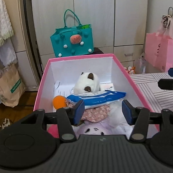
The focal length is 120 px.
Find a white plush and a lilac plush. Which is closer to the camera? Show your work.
White plush: at (87, 82), depth ≈ 31.6 cm
Lilac plush: at (94, 130), depth ≈ 22.6 cm
Comparison: 22.6 < 31.6
Closer: lilac plush
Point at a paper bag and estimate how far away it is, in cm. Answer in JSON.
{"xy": [8, 86], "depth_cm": 82.5}
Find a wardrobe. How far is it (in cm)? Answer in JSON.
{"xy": [94, 7], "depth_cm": 88.3}
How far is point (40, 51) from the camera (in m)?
0.96
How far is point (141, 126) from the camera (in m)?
0.07
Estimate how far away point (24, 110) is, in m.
1.05
